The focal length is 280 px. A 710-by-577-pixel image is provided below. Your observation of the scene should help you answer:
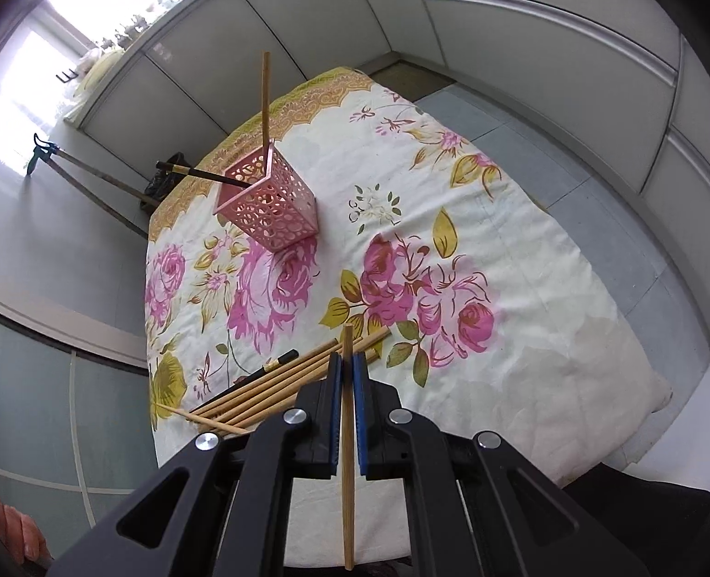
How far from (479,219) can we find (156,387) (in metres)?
0.484

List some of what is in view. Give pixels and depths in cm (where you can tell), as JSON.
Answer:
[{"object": "single wooden chopstick", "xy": [348, 447]}, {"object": "pink perforated holder", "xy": [268, 204], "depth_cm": 26.6}, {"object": "floral cloth", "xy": [444, 245], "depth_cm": 24.7}]

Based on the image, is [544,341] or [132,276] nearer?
[544,341]

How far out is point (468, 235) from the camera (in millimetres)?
240

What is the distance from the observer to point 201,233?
432 mm

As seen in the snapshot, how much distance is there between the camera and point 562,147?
21.19 inches

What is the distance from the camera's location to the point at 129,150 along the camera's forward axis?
77.1cm

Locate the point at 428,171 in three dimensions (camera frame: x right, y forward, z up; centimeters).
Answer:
(8.1, 28.6, 12.9)

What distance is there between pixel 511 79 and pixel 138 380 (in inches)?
44.83

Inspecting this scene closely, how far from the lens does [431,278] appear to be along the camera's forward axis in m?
0.241

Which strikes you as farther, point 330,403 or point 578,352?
point 578,352

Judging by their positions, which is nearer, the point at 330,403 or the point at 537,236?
the point at 330,403

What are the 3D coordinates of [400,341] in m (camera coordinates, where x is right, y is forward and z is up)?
(0.038, 0.232, -0.044)

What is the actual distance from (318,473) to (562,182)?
74.9 centimetres

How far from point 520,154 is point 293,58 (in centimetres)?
89.4

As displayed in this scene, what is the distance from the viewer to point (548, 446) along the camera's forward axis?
14.6 centimetres

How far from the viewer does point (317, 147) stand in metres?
0.390

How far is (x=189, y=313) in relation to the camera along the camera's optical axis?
37.1 cm
